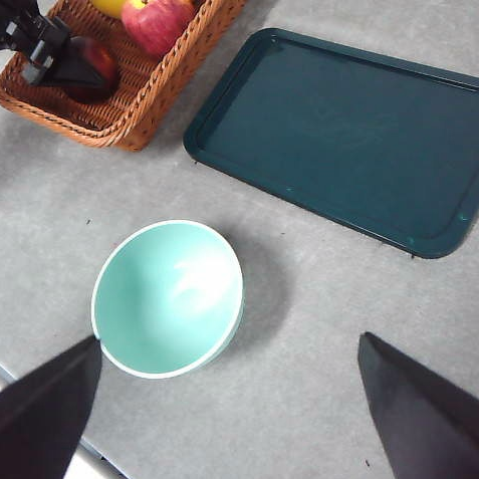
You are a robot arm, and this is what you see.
[INFO] camera-to-bowl at pixel (168,298) distance: 15.4 inches.
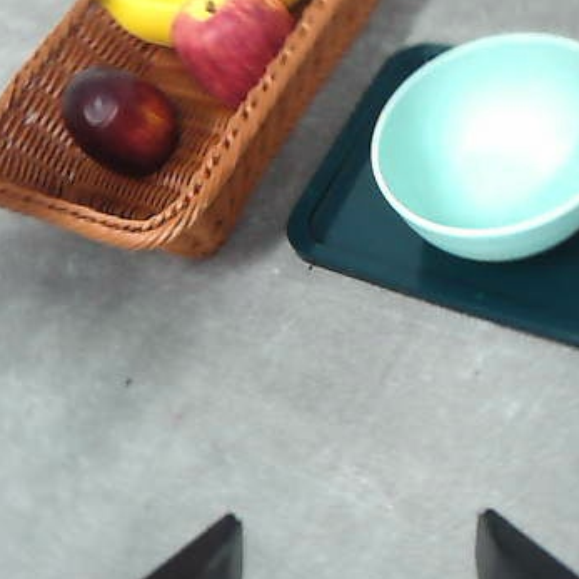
[INFO] camera-to-red apple at pixel (229,37) distance: 16.9 inches.
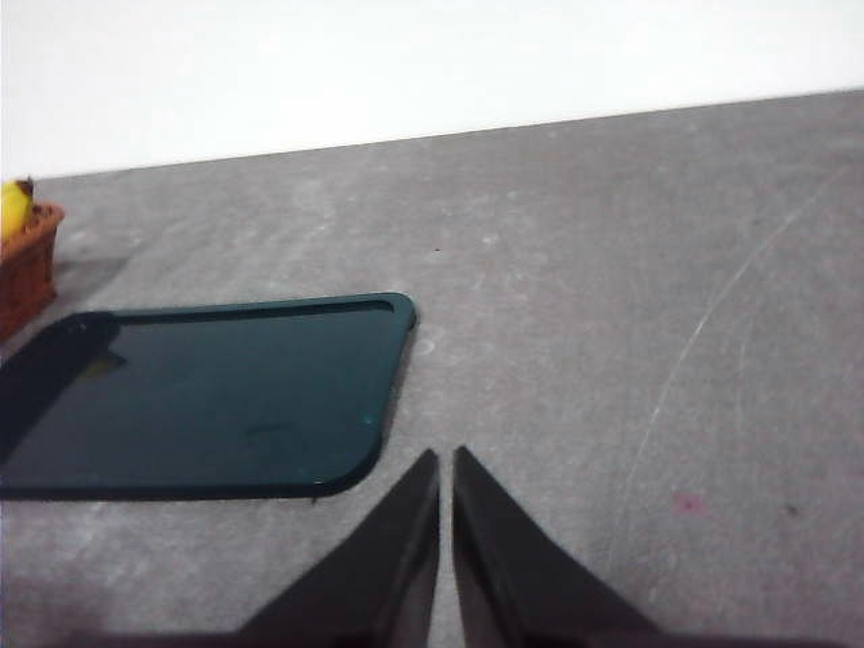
[INFO] camera-to-dark tray at pixel (203,398) distance: 13.6 inches.
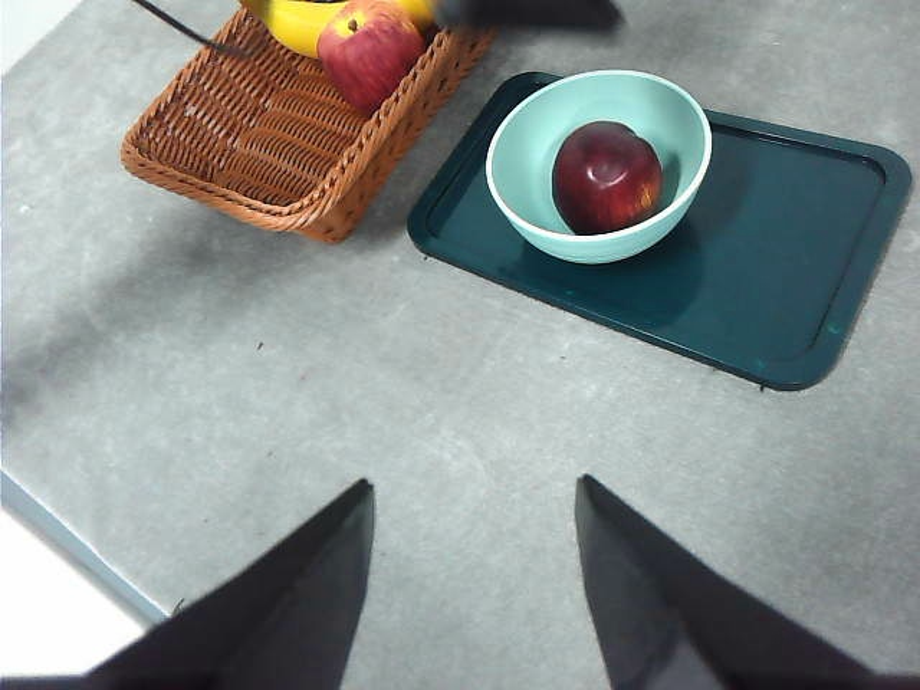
[INFO] camera-to-dark tray at pixel (805,275) distance: 13.9 inches.
